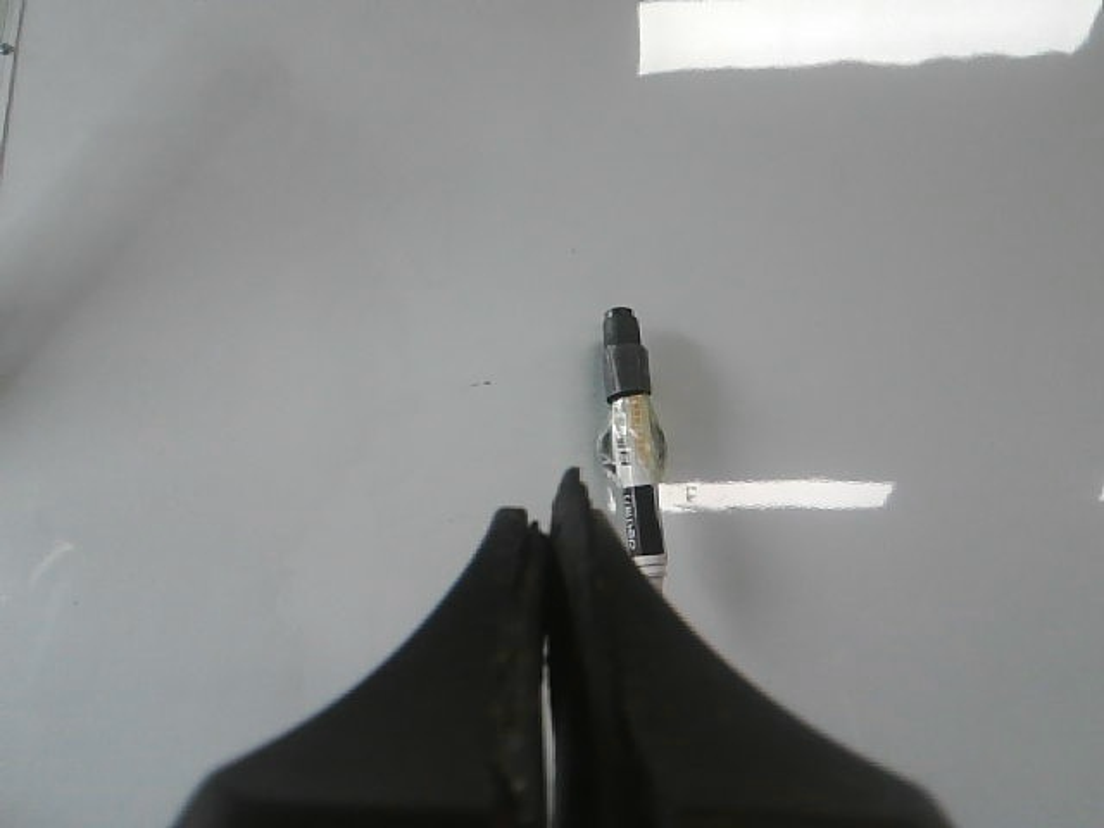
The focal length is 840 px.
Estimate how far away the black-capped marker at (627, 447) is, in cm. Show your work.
Actual span ~ 2.9 cm
Opposite edges: (599, 447), (666, 447)
Span in the image = 666 - 599 = 67 px
Depth = focal length * actual span / span in the image = 840 * 2.9 / 67 = 36.4 cm
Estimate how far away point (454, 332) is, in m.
0.39
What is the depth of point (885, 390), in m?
0.38
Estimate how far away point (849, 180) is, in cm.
40.5
